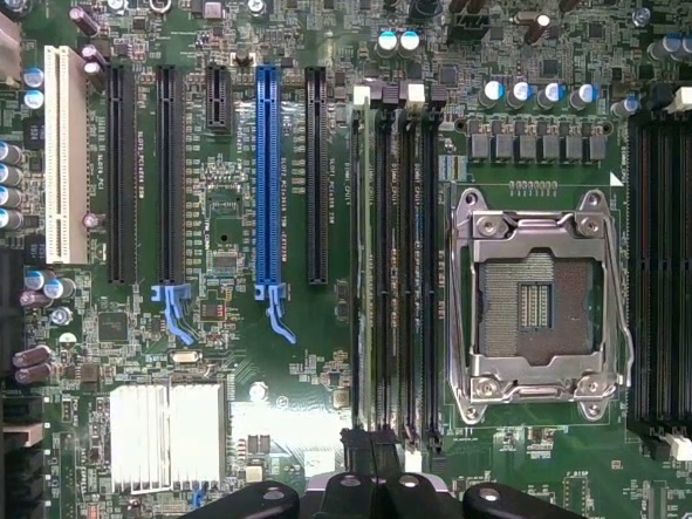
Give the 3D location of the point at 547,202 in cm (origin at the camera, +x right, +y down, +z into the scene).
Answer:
(9.0, -2.5, 20.5)

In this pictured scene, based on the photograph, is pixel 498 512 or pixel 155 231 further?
pixel 155 231

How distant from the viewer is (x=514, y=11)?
0.21m

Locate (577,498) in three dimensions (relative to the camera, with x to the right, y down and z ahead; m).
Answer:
(0.105, 0.109, 0.204)

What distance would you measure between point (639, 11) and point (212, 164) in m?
0.20

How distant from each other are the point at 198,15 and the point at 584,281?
205 millimetres

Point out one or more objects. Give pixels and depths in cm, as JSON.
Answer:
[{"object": "empty CPU socket", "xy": [535, 299], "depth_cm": 20.2}, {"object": "ram", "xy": [363, 270], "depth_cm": 20.0}]

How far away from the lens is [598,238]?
202 mm

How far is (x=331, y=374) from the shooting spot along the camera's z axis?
0.654 feet

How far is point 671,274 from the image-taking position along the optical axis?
0.21 m

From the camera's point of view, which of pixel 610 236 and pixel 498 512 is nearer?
pixel 498 512

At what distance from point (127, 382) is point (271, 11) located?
0.565 feet

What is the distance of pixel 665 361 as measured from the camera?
20.3cm

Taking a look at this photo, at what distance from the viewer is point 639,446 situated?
0.20 metres

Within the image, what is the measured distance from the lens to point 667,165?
206mm

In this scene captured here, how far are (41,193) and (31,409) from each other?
3.57 inches

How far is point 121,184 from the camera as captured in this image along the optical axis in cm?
19.3
